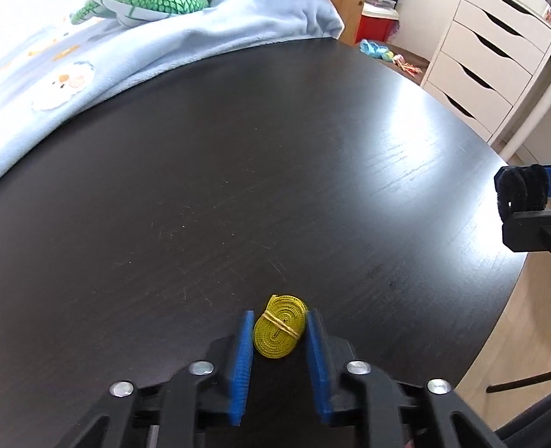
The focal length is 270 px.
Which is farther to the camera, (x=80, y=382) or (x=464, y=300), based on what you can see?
(x=464, y=300)

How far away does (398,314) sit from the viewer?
0.128 metres

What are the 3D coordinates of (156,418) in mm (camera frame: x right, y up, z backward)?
(-35, -55, -55)

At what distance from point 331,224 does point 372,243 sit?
2.8 cm

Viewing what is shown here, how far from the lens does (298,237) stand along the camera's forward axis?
14.9 centimetres

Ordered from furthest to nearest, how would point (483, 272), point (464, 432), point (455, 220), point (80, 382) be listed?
point (455, 220)
point (483, 272)
point (80, 382)
point (464, 432)

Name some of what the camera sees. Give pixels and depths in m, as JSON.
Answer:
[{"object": "small yellow ribbon coil", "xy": [279, 328], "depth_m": 0.109}, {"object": "dark round table", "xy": [233, 156], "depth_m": 0.180}]

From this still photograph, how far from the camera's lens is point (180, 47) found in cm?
24.7

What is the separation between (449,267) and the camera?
0.145 m

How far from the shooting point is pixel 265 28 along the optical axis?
0.948ft

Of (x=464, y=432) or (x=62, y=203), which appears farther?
(x=62, y=203)

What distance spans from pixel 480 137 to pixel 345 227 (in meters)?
0.247

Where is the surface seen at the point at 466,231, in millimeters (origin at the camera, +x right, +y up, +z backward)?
(142, -2, -161)

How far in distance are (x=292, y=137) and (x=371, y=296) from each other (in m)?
0.127

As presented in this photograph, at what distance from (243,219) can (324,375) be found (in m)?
0.102

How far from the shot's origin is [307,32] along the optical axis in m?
0.320

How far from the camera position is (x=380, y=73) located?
282 mm

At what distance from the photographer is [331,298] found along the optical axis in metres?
0.131
